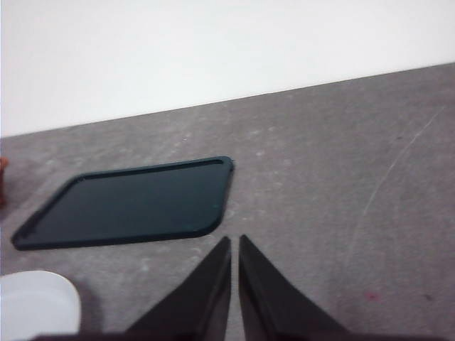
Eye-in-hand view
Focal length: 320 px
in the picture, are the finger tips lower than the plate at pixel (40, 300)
no
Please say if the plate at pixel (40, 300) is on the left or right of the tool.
left
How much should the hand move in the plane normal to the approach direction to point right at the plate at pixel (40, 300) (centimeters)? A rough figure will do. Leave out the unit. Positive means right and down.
[-18, 15]
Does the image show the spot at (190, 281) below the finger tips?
yes
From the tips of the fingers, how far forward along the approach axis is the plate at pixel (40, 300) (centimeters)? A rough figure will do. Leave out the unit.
13
